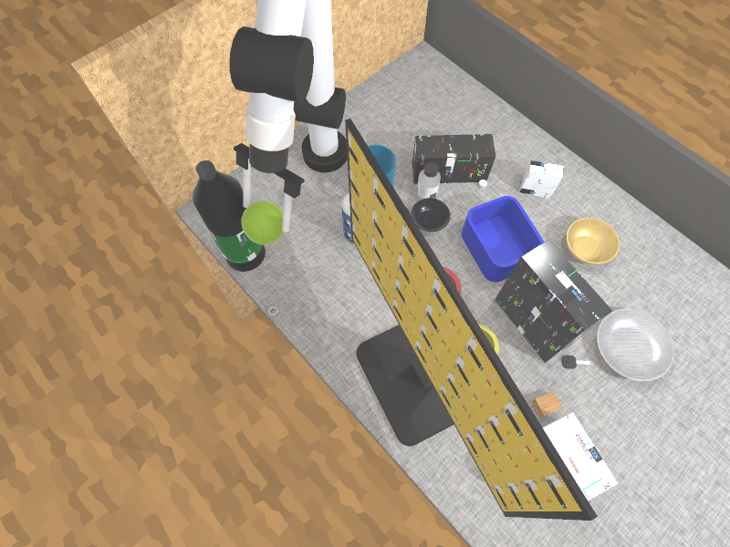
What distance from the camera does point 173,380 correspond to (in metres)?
1.748

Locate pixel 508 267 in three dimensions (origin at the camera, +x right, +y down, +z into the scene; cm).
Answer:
(28.9, -1.2, 103.9)

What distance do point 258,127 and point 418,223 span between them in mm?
503

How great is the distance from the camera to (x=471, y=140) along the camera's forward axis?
113.5cm

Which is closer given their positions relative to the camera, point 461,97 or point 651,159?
point 651,159

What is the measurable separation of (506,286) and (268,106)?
56.2 centimetres

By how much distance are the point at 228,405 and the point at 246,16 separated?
3.978 feet

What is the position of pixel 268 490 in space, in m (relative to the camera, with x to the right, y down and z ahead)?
(-0.299, 0.673, 1.604)

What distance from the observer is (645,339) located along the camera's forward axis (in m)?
1.042

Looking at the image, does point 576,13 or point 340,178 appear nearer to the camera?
point 340,178

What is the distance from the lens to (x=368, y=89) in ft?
4.353

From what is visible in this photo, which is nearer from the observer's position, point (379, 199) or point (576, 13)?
point (379, 199)

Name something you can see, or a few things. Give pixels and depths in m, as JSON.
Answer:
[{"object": "bowl", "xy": [431, 214], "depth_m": 1.166}, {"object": "bin", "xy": [499, 236], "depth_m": 1.143}, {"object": "bottle", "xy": [225, 217], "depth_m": 0.913}]

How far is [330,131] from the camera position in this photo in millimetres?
1128

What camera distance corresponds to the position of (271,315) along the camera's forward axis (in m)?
1.061

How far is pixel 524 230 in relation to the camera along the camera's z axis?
1.104m

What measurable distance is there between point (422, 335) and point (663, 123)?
6.488 feet

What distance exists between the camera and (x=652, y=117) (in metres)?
2.216
